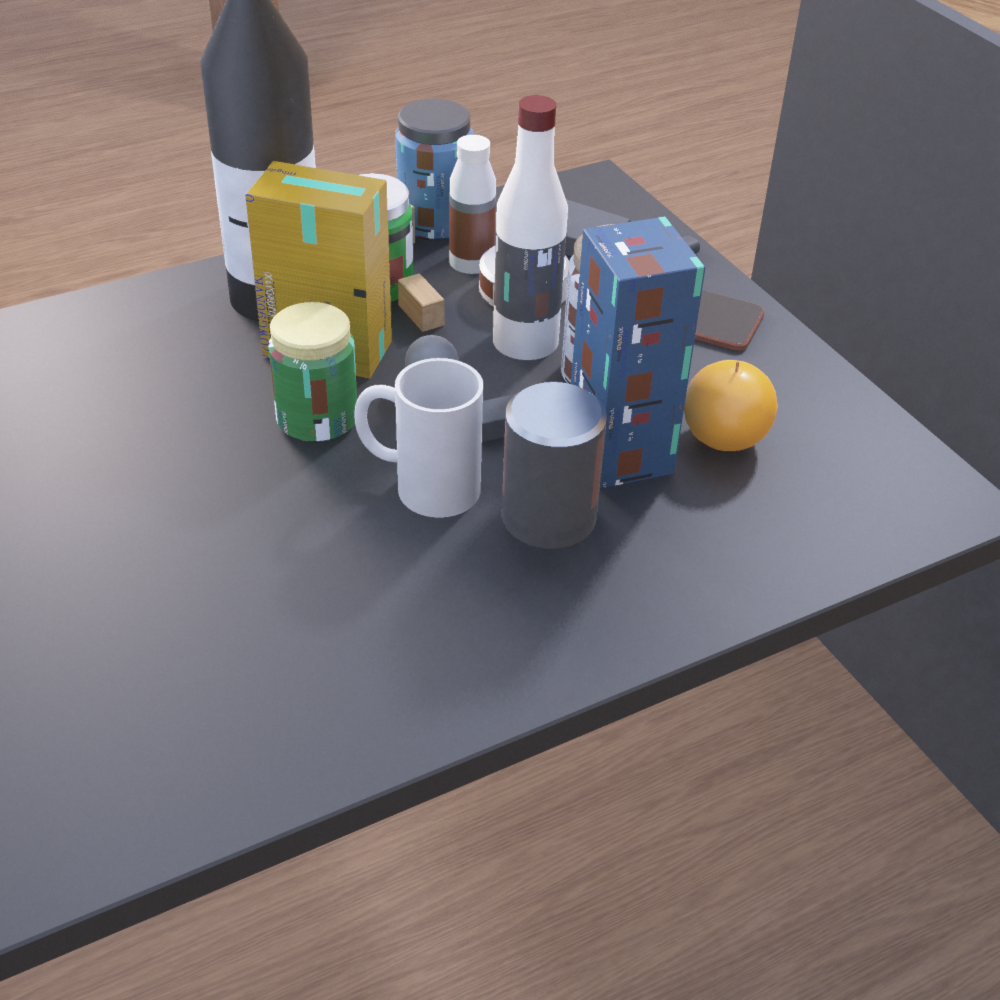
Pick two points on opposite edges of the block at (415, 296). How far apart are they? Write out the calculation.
Actual span: about 5.7 cm
Endpoints: (400, 279), (442, 325)
Apparent span = sqrt((442 - 400)^2 + (325 - 279)^2) = 62 px
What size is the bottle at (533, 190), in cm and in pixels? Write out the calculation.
Actual span: about 23.5 cm
Endpoints: (523, 359), (539, 95)
Apparent span = sqrt((539 - 523)^2 + (359 - 95)^2) = 264 px
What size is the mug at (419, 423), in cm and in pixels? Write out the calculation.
Actual span: about 11.9 cm
Endpoints: (419, 361), (419, 513)
Apparent span = 513 - 361 = 152 px
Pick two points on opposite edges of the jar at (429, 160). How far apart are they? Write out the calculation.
Actual span: about 13.3 cm
Endpoints: (417, 237), (439, 99)
Apparent span = sqrt((439 - 417)^2 + (237 - 99)^2) = 140 px
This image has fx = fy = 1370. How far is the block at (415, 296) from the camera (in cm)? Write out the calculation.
Depth = focal length * actual span / apparent span = 1370 * 5.7 / 62 = 126.0 cm
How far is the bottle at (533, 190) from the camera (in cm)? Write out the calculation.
Depth = focal length * actual span / apparent span = 1370 * 23.5 / 264 = 122.0 cm
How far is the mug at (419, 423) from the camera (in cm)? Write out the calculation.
Depth = focal length * actual span / apparent span = 1370 * 11.9 / 152 = 107.3 cm
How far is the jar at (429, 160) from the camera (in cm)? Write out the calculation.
Depth = focal length * actual span / apparent span = 1370 * 13.3 / 140 = 130.2 cm
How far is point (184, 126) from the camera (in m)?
2.894
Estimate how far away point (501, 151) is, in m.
2.853
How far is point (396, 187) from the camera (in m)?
1.239
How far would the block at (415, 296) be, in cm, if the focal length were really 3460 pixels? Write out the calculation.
Depth = focal length * actual span / apparent span = 3460 * 5.7 / 62 = 318.1 cm
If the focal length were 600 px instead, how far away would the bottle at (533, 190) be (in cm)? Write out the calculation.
Depth = focal length * actual span / apparent span = 600 * 23.5 / 264 = 53.4 cm
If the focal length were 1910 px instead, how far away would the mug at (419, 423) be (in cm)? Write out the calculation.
Depth = focal length * actual span / apparent span = 1910 * 11.9 / 152 = 149.5 cm
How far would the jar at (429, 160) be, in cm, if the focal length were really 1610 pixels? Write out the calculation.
Depth = focal length * actual span / apparent span = 1610 * 13.3 / 140 = 152.9 cm
